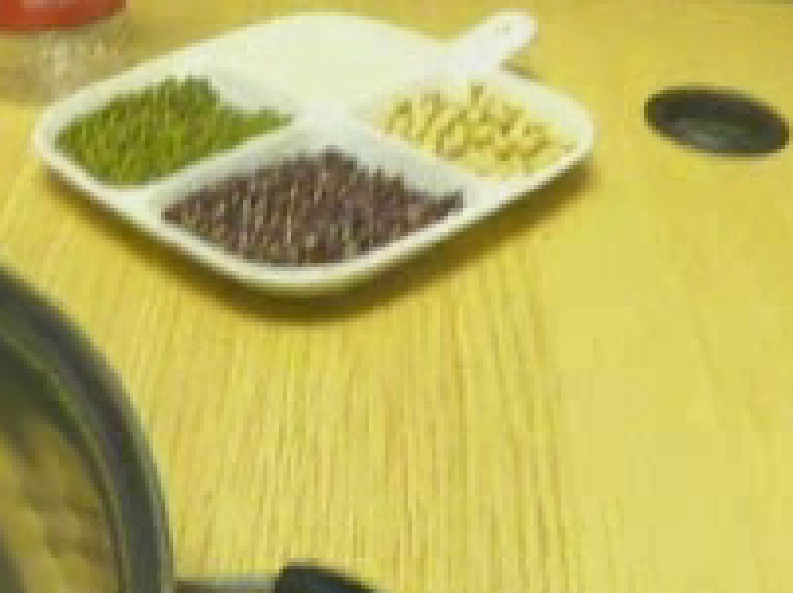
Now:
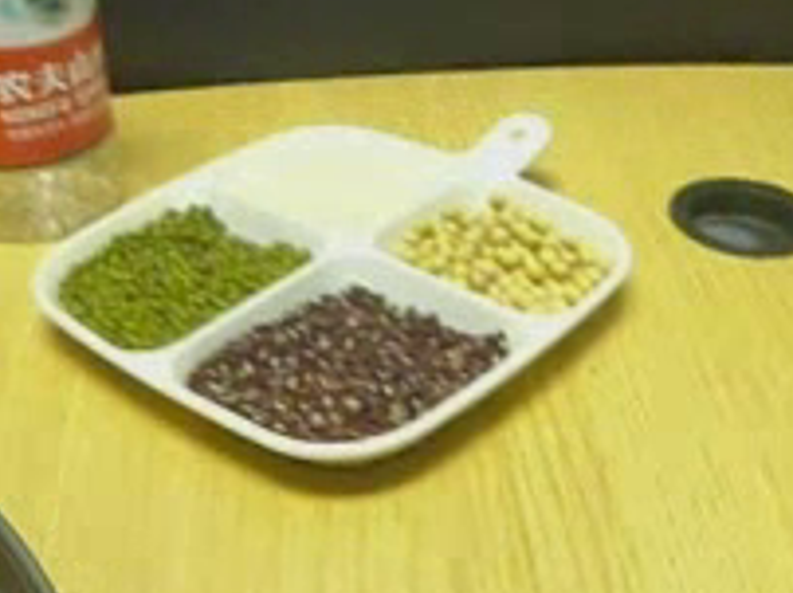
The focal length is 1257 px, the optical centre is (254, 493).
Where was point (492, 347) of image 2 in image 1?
[448, 204]
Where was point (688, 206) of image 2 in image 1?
[663, 109]
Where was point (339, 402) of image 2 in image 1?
[298, 240]
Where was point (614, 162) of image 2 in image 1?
[596, 65]
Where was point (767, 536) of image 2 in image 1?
[688, 389]
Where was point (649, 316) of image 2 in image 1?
[606, 193]
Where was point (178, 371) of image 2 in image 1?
[154, 206]
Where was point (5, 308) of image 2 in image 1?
[10, 155]
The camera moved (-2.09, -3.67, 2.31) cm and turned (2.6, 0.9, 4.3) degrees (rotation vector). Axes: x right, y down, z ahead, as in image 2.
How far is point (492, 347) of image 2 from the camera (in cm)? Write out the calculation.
Same point in image 1: (448, 204)
Lens distortion: too large to triangulate
Depth: about 34.5 cm
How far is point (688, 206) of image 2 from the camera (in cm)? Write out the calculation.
Same point in image 1: (663, 109)
Lens distortion: too large to triangulate
Depth: about 42.0 cm
